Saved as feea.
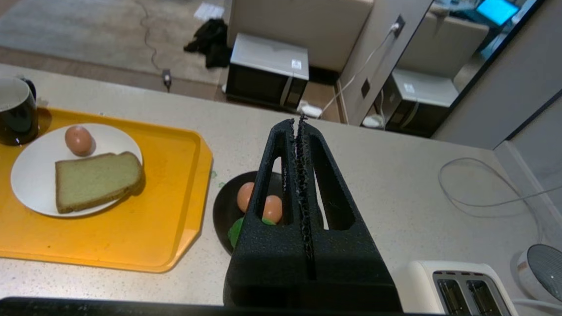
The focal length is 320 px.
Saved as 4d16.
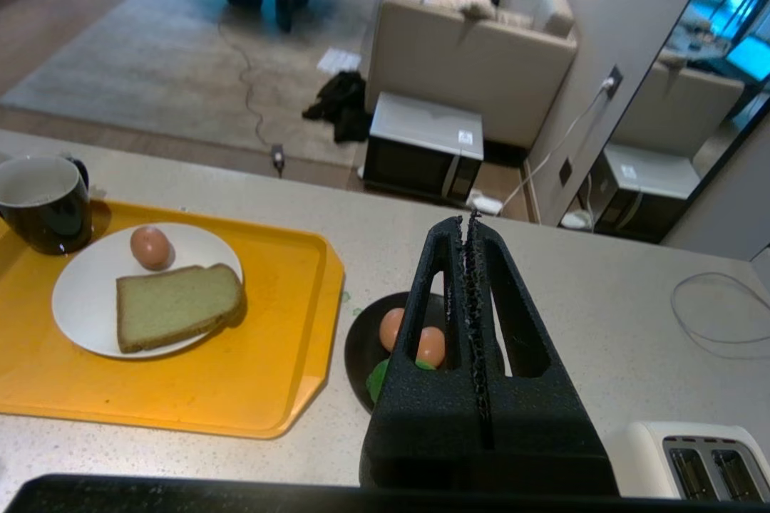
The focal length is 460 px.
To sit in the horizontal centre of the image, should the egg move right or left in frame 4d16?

right

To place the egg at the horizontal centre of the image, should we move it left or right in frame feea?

right

